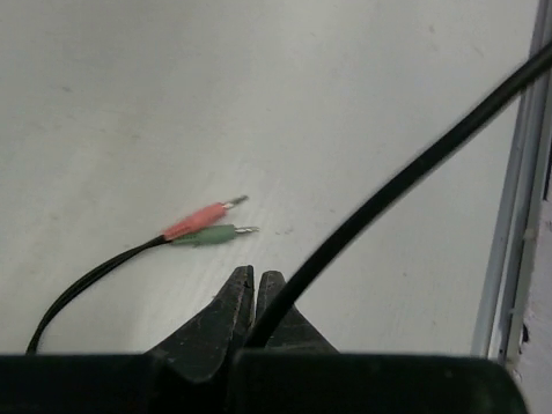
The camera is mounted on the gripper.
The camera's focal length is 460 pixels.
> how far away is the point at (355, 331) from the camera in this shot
~26.5cm
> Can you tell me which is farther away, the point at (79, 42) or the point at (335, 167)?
the point at (335, 167)
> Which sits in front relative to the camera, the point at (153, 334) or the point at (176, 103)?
the point at (153, 334)
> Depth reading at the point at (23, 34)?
~22.4cm
